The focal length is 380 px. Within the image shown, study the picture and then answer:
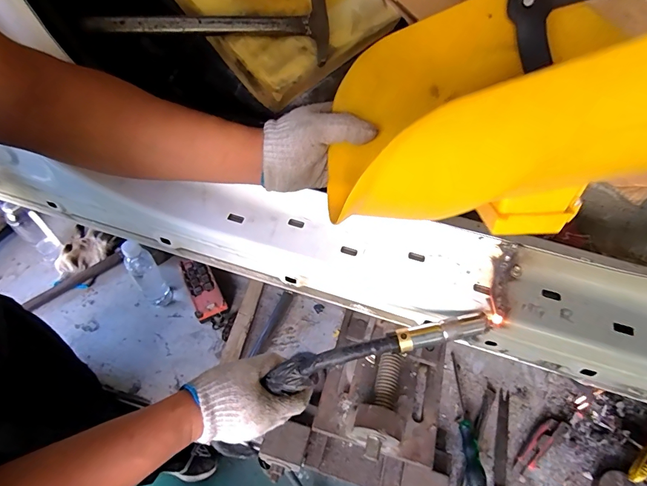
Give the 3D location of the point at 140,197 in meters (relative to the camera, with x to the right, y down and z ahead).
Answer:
(-0.227, -0.056, 0.464)

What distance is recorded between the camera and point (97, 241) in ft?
3.071

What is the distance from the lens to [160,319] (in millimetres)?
862

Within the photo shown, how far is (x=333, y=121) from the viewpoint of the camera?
1.283 ft

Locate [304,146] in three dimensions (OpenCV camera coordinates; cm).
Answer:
(-2.0, -10.0, 39.0)

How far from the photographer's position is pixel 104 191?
0.462m

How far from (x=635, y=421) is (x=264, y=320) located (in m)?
0.818

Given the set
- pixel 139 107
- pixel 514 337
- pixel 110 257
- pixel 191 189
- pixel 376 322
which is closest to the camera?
pixel 139 107

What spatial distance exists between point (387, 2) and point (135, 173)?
461 millimetres

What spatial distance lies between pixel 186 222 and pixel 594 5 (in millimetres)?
476

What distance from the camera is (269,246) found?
44.9cm

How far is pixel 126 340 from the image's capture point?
2.723 feet

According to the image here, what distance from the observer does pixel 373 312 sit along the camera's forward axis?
50.9 cm

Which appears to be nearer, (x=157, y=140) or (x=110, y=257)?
(x=157, y=140)

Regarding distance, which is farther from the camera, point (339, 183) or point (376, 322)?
point (376, 322)

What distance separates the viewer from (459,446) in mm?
726

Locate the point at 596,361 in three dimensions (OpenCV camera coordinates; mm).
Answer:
(297, 129, 408)

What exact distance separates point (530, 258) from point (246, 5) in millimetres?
472

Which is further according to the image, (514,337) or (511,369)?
(511,369)

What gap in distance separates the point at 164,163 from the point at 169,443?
0.950 feet

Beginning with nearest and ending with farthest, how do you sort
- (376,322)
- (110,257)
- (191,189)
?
(191,189) → (376,322) → (110,257)

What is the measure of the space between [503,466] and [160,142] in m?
0.806

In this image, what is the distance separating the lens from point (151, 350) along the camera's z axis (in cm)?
82.2
